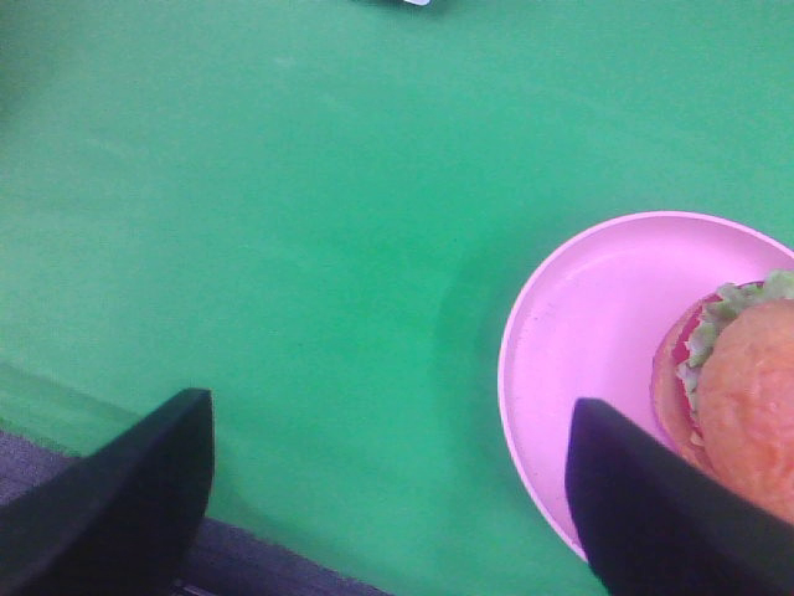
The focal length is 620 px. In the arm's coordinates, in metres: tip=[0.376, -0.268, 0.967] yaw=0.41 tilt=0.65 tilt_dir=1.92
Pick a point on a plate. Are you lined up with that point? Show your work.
Plate: pixel (571, 337)
Going straight down, the gripper lands at: (368, 448)
Gap right in the picture ≈ 0.114 m
Gap up in the picture ≈ 0.061 m
Picture right, in the arm's axes = (cos(yaw), sin(yaw)) = (cos(0.41), sin(0.41)) = (0.917, 0.399)
Picture up, in the arm's axes = (-sin(yaw), cos(yaw)) = (-0.399, 0.917)
Move = gap right × picture right + gap up × picture up = 0.114 × (0.917, 0.399) + 0.061 × (-0.399, 0.917) = (0.080, 0.101) m
Target = tip + move = (0.376, -0.268) + (0.080, 0.101) = (0.456, -0.167) m
Length of the move = √(0.080² + 0.101²) = 0.129 m
Lined up (within 0.02 m)? 0.129 ≥ 0.02, so no
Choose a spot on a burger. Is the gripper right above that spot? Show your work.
Burger: pixel (744, 397)
Going straight down, the gripper lands at: (368, 448)
Gap right in the picture ≈ 0.153 m
Gap up in the picture ≈ 0.020 m
Picture right, in the arm's axes = (cos(yaw), sin(yaw)) = (cos(0.41), sin(0.41)) = (0.917, 0.399)
Picture up, in the arm's axes = (-sin(yaw), cos(yaw)) = (-0.399, 0.917)
Move = gap right × picture right + gap up × picture up = 0.153 × (0.917, 0.399) + 0.020 × (-0.399, 0.917) = (0.132, 0.079) m
Target = tip + move = (0.376, -0.268) + (0.132, 0.079) = (0.508, -0.189) m
Length of the move = √(0.132² + 0.079²) = 0.154 m
Lined up (within 0.02 m)? 0.154 ≥ 0.02, so no
